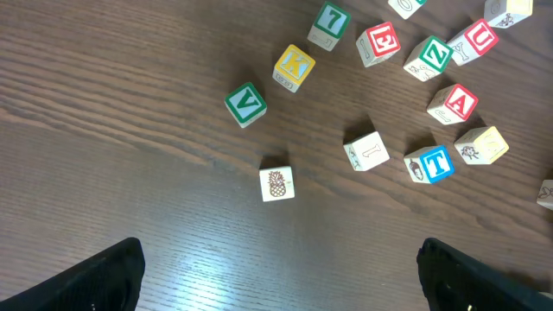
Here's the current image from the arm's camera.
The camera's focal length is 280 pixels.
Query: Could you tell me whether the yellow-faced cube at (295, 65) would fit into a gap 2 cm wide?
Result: no
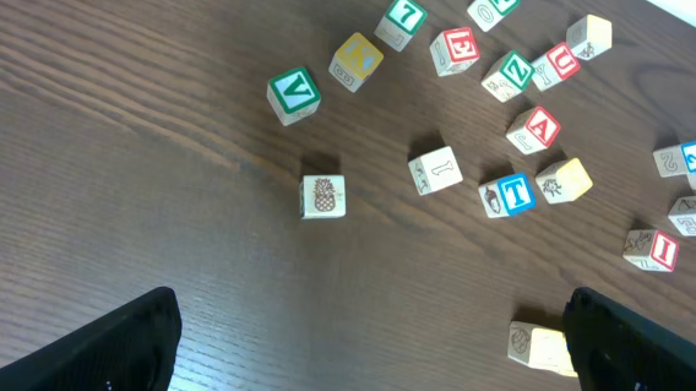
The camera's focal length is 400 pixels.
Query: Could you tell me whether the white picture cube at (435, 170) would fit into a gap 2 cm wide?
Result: no
